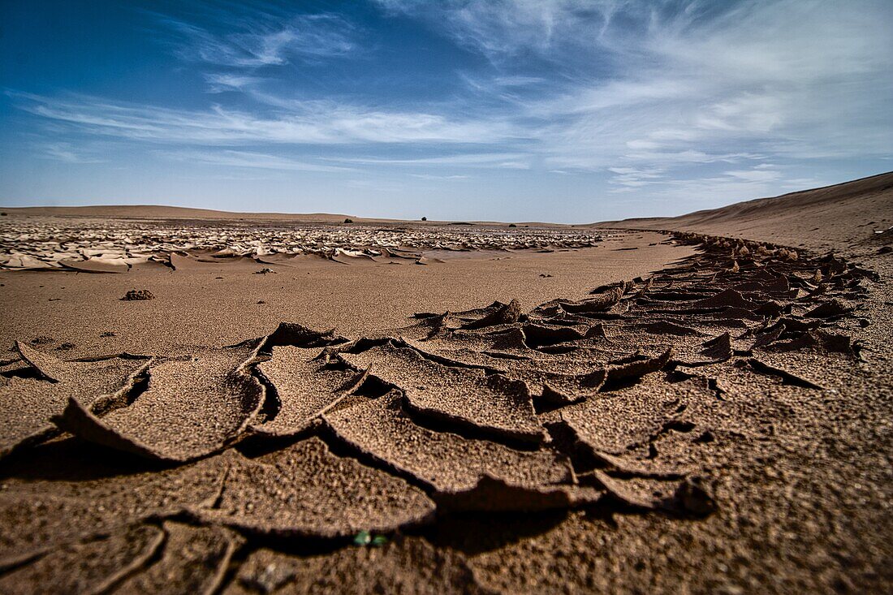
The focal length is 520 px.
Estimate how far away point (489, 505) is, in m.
0.266
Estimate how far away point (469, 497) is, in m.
0.268
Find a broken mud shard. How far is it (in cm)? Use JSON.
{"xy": [456, 460], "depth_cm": 31.2}
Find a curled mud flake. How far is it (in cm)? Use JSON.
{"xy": [315, 497], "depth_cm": 28.4}
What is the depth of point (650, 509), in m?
0.268
